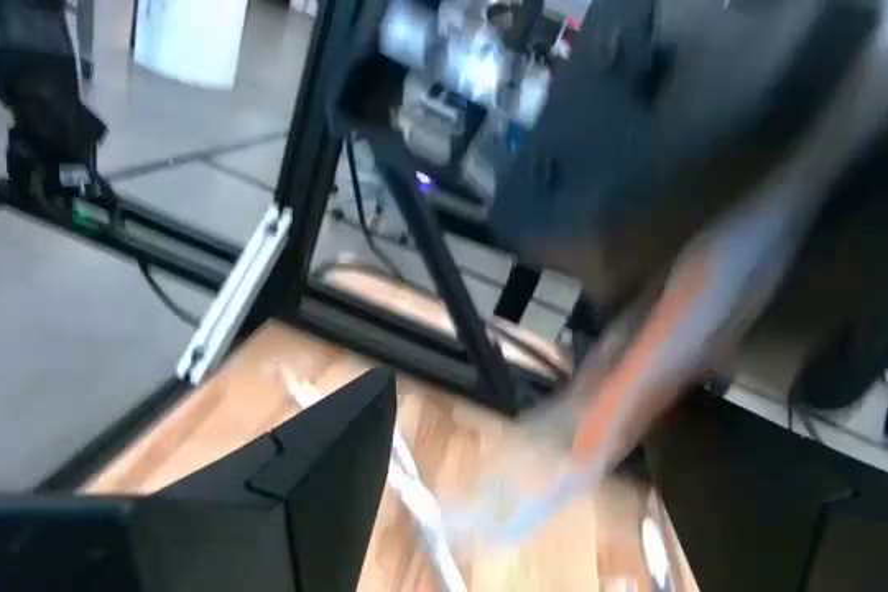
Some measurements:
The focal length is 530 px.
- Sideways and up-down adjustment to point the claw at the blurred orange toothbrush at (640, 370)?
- 0.015 m right, then 0.019 m up.
